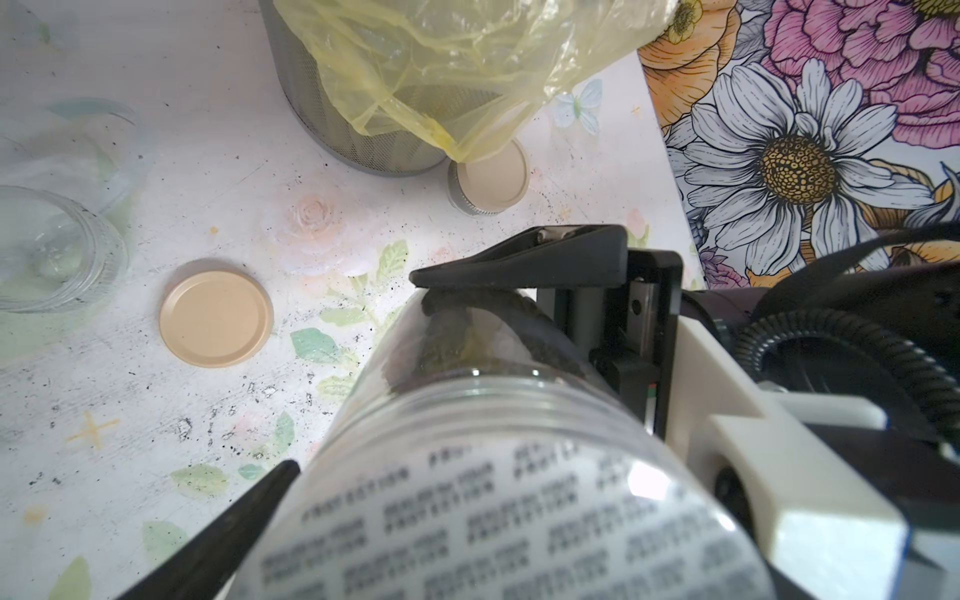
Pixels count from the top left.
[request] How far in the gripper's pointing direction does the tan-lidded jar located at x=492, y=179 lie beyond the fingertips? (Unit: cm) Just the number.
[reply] 29.6
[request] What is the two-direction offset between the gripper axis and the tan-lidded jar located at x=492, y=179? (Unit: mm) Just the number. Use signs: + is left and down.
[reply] (-23, -27)
